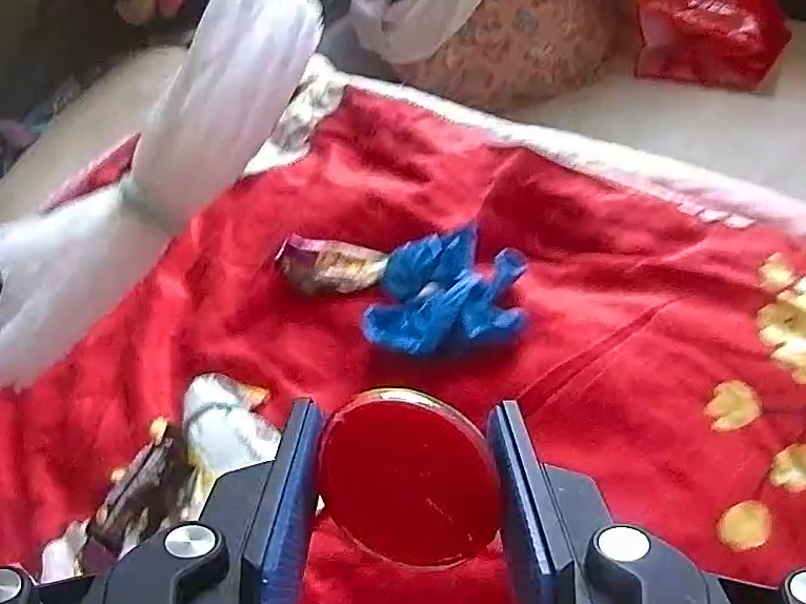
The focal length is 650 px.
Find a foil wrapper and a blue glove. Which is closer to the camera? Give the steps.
Foil wrapper: at (328, 265), depth ≈ 34.9 cm
Blue glove: at (447, 295), depth ≈ 26.6 cm
Depths: 26.6 < 34.9
Closer: blue glove
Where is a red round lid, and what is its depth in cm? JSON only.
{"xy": [412, 478], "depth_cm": 10.1}
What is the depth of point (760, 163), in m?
1.011
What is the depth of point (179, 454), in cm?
27.7
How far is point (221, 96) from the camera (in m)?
0.154
